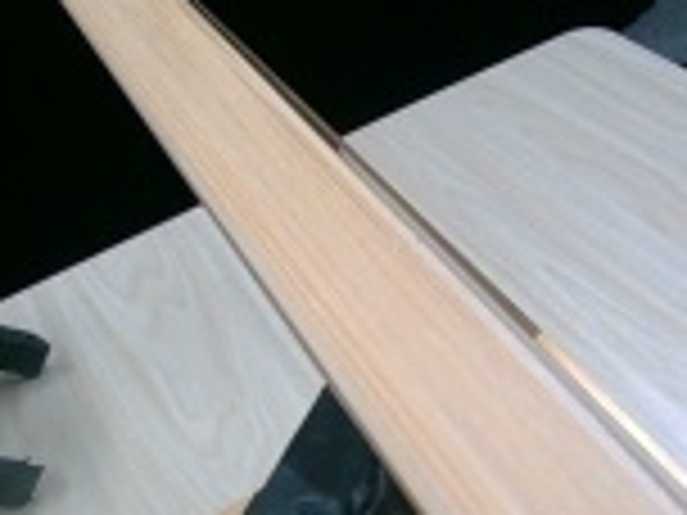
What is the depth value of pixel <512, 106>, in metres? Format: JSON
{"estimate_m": 0.630}

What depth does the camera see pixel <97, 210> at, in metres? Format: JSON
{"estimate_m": 1.157}

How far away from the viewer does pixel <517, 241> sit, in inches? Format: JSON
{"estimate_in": 20.7}

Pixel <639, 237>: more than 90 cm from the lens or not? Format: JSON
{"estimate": false}

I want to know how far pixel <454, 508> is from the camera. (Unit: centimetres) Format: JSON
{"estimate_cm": 6.2}

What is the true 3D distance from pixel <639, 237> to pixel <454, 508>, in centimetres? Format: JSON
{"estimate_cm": 46.3}

